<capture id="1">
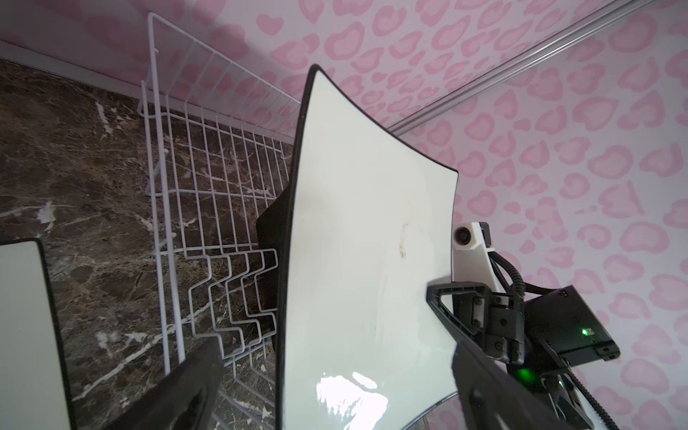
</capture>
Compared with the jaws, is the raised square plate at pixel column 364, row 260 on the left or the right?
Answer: The raised square plate at pixel column 364, row 260 lies to the gripper's right.
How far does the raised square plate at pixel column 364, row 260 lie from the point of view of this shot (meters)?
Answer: The raised square plate at pixel column 364, row 260 sits 0.170 m from the camera.
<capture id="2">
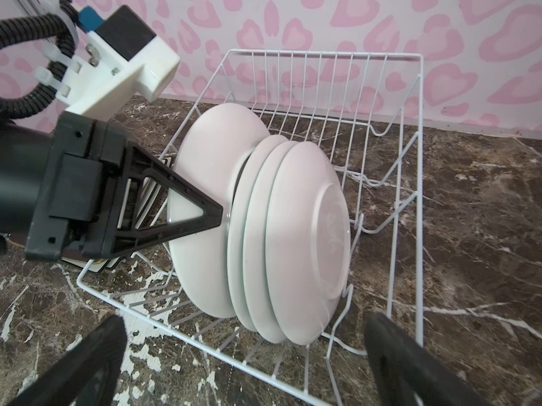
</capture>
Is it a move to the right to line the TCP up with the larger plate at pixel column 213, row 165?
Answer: nope
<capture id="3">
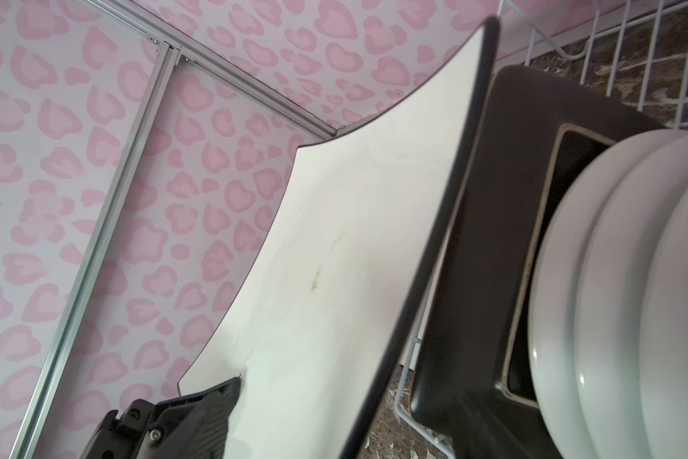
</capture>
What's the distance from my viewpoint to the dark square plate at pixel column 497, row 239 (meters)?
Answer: The camera is separated from the dark square plate at pixel column 497, row 239 by 0.165 m.
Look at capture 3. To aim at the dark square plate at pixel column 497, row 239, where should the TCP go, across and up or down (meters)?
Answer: The in-plane displacement between the gripper axis and the dark square plate at pixel column 497, row 239 amounts to 0.086 m right and 0.009 m up.
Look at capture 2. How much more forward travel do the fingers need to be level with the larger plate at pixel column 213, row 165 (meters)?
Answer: The approach depth from the fingertips to the larger plate at pixel column 213, row 165 is about 0.128 m.
